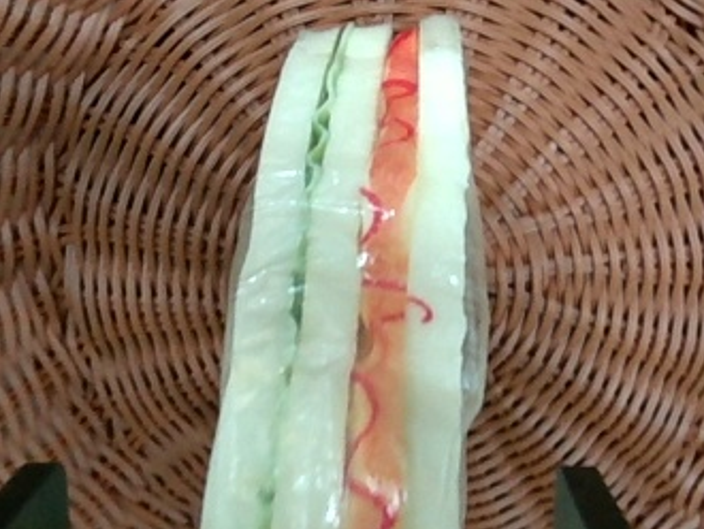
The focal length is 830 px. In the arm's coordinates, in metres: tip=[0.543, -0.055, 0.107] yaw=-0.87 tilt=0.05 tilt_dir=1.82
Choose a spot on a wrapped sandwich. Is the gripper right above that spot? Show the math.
Wrapped sandwich: at (346, 365)
Where the gripper would land: (317, 478)
Error right in the image ~ 0.006 m
Error up in the image ~ 0.022 m
Image right, in the arm's axes = (cos(yaw), sin(yaw)) = (cos(-0.87), sin(-0.87)) = (0.645, -0.764)
Image up, in the arm's axes = (-sin(yaw), cos(yaw)) = (0.764, 0.645)
Move = error right * image right + error up * image up = 0.006 * (0.645, -0.764) + 0.022 * (0.764, 0.645) = (0.021, 0.010) m
Target = tip + move = (0.543, -0.055) + (0.021, 0.010) = (0.564, -0.045) m
Length of the move = sqrt(0.021**2 + 0.010**2) = 0.023 m
Lined up (within 0.02 m)? 0.023 >= 0.02, so no
